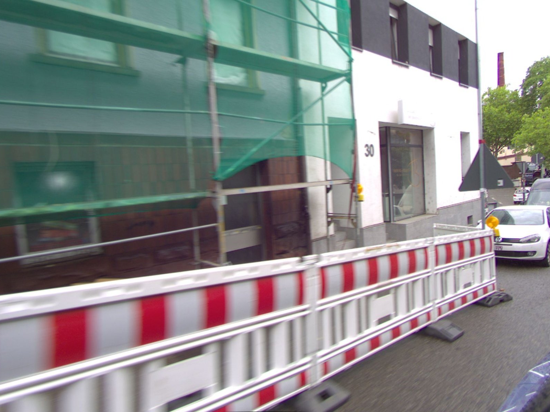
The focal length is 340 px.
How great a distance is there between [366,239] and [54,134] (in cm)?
677

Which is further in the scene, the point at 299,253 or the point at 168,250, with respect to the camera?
the point at 299,253

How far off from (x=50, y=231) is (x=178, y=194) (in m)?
1.80

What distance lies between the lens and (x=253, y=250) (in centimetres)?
730

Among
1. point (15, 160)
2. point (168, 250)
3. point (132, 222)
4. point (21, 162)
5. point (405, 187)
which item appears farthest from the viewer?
point (405, 187)

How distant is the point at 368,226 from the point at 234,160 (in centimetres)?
481

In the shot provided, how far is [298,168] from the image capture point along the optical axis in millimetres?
6867

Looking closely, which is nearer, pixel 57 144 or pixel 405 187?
pixel 57 144

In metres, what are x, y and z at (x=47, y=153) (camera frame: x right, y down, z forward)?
(-2.63, -0.58, 3.88)

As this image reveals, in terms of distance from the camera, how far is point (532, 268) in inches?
322

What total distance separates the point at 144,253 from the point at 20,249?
1.43m

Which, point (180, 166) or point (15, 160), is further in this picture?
point (180, 166)

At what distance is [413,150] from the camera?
457 inches

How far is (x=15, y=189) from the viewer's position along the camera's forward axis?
371 centimetres

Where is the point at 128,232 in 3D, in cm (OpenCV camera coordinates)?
(-203, 36, 466)

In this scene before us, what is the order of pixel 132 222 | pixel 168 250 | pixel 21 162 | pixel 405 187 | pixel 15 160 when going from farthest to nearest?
pixel 405 187 > pixel 168 250 > pixel 132 222 > pixel 21 162 > pixel 15 160

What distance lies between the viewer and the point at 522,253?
8.35 meters

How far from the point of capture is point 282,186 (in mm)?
5481

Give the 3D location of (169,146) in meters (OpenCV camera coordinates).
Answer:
(-1.52, -0.83, 4.88)

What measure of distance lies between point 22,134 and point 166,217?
2028 mm

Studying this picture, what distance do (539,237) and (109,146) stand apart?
31.4ft

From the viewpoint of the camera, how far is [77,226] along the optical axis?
4.60 metres

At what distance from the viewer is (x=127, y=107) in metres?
3.77
